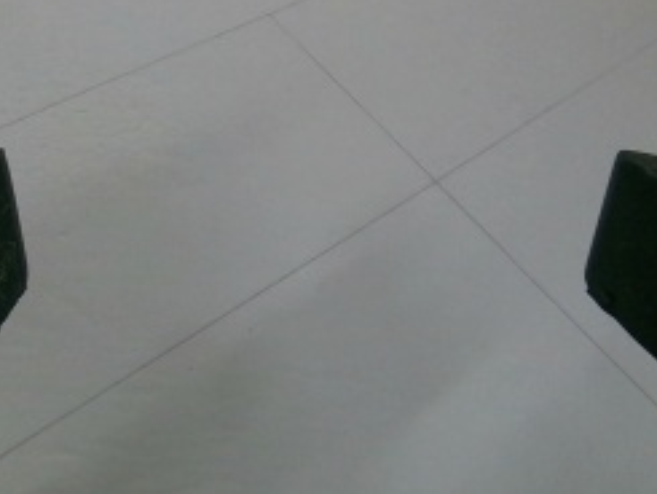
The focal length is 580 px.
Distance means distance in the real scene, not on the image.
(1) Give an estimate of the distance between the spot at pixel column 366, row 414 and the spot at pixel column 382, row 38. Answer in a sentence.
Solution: Taking depth into account, the spot at pixel column 366, row 414 and the spot at pixel column 382, row 38 are 13.7 cm apart.
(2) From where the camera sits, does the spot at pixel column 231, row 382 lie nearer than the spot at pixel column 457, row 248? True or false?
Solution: True
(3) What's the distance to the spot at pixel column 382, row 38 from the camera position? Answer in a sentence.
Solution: Seen from the camera, the spot at pixel column 382, row 38 lies at a depth of 21.6 cm.
